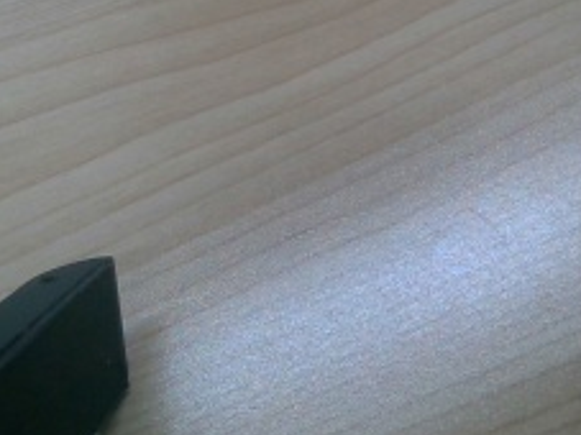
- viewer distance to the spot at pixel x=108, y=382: 8.6cm
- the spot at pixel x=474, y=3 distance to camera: 14.2cm
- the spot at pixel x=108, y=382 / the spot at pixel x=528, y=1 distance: 13.3cm
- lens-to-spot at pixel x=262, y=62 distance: 13.6cm
